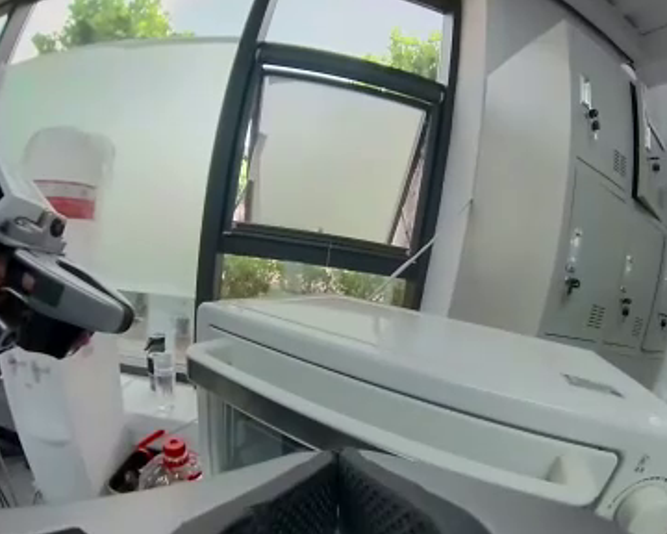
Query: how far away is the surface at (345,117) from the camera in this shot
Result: Around 128.8 centimeters.
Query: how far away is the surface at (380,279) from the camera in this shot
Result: Around 132.1 centimeters.
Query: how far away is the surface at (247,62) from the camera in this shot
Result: Around 108.2 centimeters.
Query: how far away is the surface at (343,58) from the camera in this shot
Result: Around 116.3 centimeters.
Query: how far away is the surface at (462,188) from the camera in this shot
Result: Around 105.5 centimeters.
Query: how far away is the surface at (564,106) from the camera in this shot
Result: Around 57.0 centimeters.
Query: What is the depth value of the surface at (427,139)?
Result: Around 126.7 centimeters.
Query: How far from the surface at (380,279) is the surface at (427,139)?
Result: Around 69.9 centimeters.
